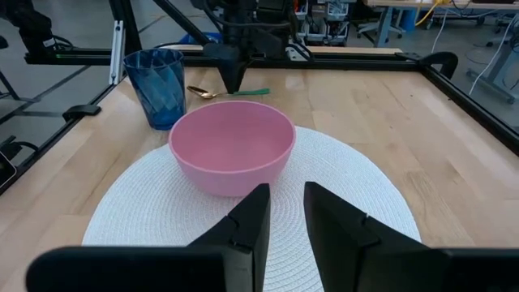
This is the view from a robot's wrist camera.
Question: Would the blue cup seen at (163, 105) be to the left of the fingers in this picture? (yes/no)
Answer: Yes.

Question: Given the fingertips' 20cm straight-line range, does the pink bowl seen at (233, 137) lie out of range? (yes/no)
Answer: Yes.

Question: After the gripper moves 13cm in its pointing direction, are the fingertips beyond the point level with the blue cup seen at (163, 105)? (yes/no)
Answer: No.

